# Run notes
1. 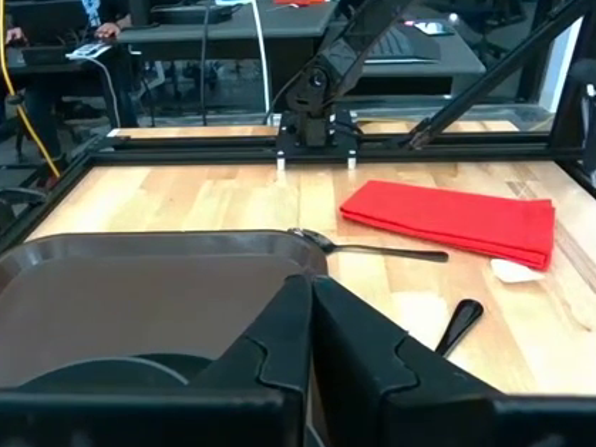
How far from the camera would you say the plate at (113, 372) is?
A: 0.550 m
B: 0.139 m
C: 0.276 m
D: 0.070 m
C
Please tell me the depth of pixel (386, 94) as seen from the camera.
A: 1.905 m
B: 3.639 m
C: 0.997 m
C
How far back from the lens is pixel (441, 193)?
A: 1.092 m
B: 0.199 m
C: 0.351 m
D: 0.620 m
D
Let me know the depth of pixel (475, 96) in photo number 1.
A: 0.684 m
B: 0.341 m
A
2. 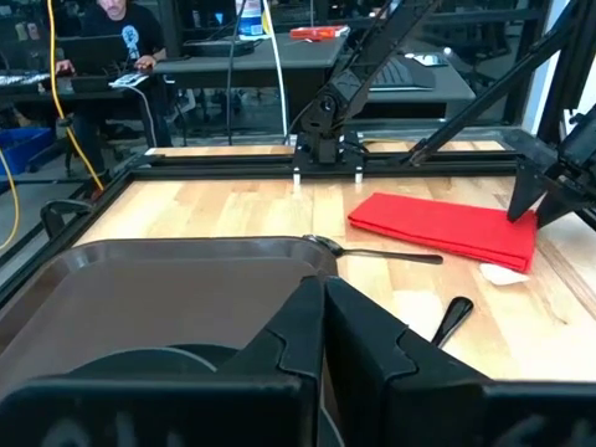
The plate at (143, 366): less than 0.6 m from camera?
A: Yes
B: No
A
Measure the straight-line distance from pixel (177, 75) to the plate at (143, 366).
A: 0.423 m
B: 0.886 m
B
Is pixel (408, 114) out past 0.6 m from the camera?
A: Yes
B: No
A
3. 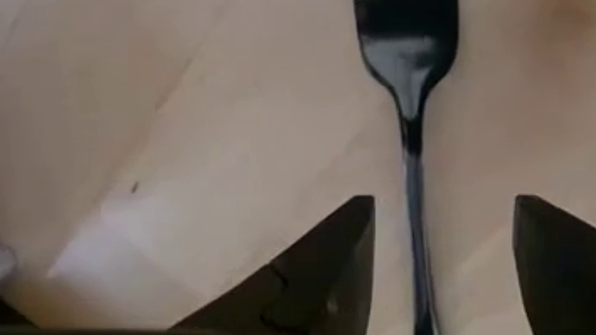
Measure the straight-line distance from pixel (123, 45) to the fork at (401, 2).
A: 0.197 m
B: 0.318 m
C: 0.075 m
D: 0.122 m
C
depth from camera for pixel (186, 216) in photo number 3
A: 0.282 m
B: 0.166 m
B
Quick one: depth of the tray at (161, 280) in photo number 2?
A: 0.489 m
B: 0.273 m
A
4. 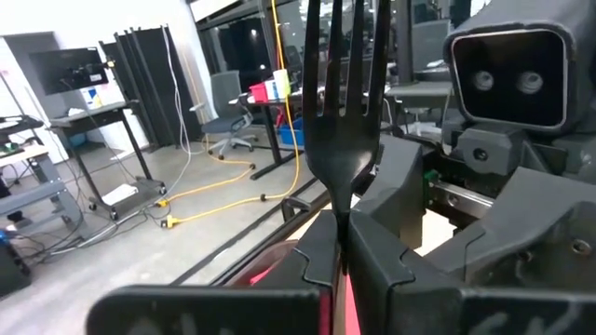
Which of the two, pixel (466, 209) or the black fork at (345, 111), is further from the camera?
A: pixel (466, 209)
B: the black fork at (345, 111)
A
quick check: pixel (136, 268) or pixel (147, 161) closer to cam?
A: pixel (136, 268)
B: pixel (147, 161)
A
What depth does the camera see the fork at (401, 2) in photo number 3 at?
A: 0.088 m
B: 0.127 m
B
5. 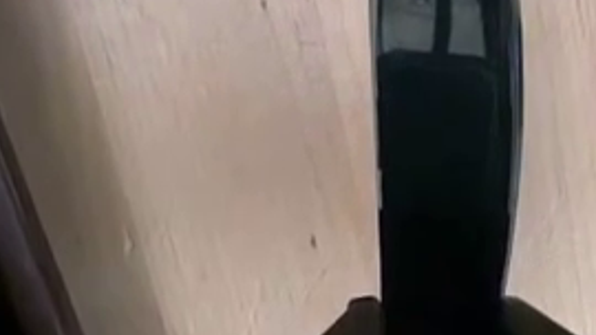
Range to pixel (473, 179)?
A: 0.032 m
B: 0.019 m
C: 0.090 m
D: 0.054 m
C
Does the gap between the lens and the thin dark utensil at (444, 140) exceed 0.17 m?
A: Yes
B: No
B
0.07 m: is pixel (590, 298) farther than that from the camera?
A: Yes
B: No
A
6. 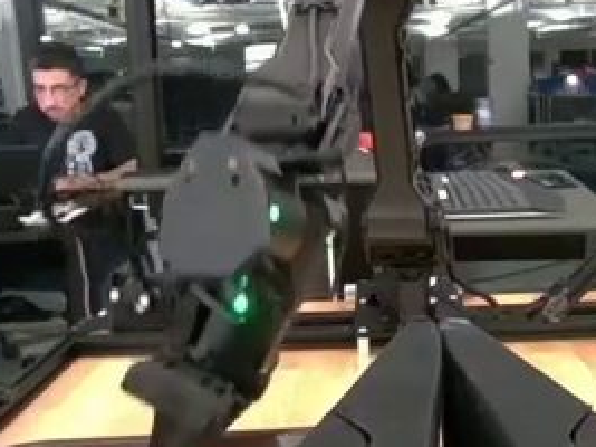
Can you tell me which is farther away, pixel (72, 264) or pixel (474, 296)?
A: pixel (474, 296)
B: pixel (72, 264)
B
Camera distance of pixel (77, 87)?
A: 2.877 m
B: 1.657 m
A
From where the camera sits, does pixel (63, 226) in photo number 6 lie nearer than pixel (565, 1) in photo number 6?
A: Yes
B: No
A
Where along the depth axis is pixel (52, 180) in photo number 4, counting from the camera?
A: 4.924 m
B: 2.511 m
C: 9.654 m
B
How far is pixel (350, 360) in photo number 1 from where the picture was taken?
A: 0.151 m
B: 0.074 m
B
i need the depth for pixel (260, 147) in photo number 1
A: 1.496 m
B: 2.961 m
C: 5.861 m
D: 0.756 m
D
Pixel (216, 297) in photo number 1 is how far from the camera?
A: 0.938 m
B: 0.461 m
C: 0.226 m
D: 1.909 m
B
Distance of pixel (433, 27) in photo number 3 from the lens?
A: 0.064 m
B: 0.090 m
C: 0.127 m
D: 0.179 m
C
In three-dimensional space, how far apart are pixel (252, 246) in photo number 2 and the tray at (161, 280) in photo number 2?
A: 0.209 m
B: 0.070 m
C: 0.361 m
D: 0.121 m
D
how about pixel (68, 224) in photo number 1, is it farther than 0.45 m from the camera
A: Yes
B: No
A
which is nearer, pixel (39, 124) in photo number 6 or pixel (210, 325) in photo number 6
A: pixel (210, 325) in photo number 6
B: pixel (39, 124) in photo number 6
A
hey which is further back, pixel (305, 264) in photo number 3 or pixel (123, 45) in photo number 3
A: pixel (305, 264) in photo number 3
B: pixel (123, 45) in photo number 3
B
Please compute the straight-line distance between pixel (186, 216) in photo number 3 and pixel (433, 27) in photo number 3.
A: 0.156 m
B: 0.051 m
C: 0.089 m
C
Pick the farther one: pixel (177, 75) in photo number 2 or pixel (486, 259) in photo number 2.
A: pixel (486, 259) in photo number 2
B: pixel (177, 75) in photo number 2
B
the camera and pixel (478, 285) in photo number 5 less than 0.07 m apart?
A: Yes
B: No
B
